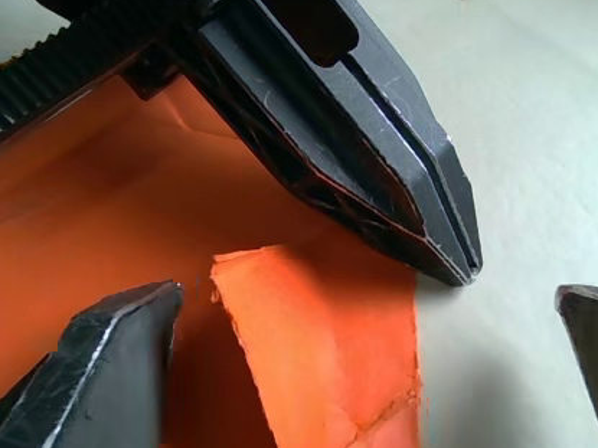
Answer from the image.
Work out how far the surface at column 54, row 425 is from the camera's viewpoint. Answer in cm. 6.1
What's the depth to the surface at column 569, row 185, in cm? 13.6
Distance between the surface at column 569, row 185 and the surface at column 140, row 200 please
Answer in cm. 10.3
